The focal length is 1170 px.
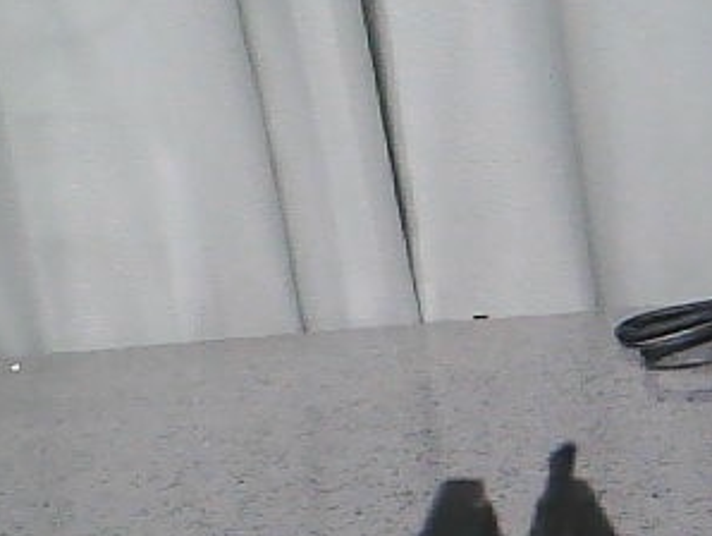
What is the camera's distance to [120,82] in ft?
2.338

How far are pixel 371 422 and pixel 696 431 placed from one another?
0.152 metres

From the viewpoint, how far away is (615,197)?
2.231 feet

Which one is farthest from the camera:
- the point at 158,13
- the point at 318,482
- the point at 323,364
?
the point at 158,13

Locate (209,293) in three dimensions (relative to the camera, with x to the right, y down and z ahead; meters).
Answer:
(-0.087, 0.015, 0.729)

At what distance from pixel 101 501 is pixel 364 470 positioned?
0.360 ft

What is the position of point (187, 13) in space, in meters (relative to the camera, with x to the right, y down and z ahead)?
(-0.095, -0.146, 0.690)

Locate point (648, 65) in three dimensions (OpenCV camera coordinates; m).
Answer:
(0.166, -0.115, 0.655)

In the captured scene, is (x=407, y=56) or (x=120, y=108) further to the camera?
(x=120, y=108)

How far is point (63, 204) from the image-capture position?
73.9 centimetres

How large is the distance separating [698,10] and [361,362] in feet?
0.879

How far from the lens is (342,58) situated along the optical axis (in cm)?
67.6

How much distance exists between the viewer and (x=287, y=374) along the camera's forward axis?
0.640m

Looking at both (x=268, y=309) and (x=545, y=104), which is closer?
(x=545, y=104)

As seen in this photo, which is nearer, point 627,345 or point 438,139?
point 627,345

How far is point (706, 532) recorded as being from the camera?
1.292ft

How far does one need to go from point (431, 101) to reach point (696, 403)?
0.251 m

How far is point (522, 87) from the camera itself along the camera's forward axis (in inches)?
25.99

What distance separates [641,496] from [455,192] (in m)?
0.288

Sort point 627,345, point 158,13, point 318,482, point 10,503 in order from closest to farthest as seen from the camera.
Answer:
point 318,482 < point 10,503 < point 627,345 < point 158,13

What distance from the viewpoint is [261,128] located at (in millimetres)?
709

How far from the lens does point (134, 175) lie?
0.724 metres

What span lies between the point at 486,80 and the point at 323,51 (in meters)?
0.094
